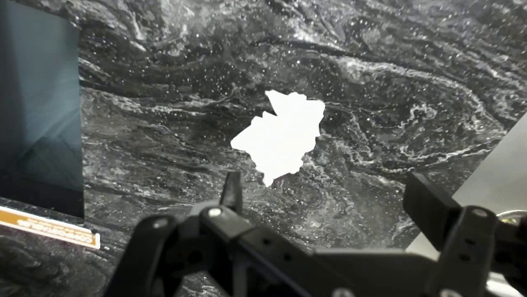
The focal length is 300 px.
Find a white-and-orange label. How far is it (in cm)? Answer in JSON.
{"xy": [22, 221], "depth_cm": 37.0}
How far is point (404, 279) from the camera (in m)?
0.08
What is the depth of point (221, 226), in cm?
10.7
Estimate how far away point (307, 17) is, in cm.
22.1
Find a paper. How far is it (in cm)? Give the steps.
Pixel: (277, 139)
Opposite edges: (255, 117), (306, 152)
Size in the image = sqrt((306 - 255)^2 + (152 - 117)^2) = 62 px
Real size ≈ 5.8 cm
Depth = focal length * real size / size in the image = 300 * 5.8 / 62 = 28.1 cm
